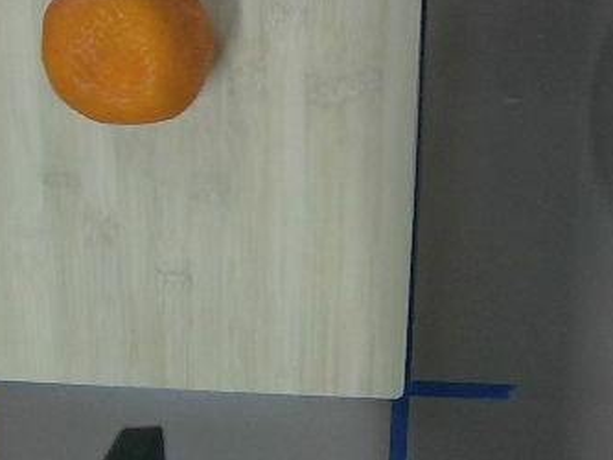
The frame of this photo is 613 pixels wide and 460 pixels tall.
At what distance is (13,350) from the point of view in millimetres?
483

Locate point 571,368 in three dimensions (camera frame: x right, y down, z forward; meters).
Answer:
(0.148, 0.077, 0.477)

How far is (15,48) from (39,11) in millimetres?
23

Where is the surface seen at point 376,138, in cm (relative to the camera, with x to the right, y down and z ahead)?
(3.5, -4.6, 42.9)

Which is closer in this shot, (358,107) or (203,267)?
(358,107)

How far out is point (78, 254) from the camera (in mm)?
461

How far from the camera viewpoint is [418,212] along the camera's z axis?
0.449 meters

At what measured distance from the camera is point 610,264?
45.5cm

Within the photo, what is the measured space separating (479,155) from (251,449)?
0.216 metres

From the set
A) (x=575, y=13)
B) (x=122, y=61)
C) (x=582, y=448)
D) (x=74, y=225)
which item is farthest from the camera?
(x=582, y=448)

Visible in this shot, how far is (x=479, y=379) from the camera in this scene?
1.582 ft

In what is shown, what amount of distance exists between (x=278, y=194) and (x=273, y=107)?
45 mm

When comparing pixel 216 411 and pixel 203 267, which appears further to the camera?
pixel 216 411

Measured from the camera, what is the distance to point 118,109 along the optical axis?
1.203 feet

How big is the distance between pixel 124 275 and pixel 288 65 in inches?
5.68

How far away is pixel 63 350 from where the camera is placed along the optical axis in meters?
0.481

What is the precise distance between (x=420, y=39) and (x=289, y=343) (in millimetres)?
177

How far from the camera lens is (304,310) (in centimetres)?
46.3

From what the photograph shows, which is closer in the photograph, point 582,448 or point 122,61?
point 122,61

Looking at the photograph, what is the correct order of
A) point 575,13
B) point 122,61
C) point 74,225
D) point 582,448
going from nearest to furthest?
point 122,61 < point 575,13 < point 74,225 < point 582,448

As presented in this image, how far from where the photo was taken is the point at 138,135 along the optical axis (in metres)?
0.437

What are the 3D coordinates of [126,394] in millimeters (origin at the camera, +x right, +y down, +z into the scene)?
(-102, 93, 497)

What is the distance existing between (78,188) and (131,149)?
36mm
